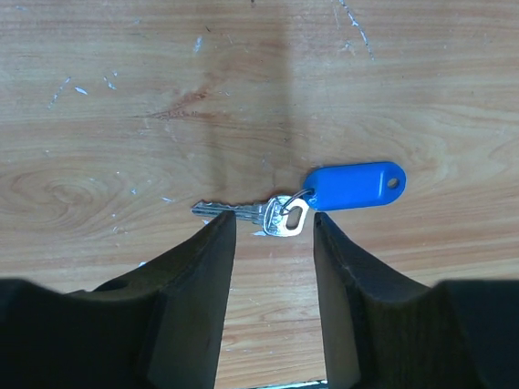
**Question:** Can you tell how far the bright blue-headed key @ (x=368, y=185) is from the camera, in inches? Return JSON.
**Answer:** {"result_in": 6}

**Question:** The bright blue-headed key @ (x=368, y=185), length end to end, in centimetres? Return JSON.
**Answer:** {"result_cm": 4}

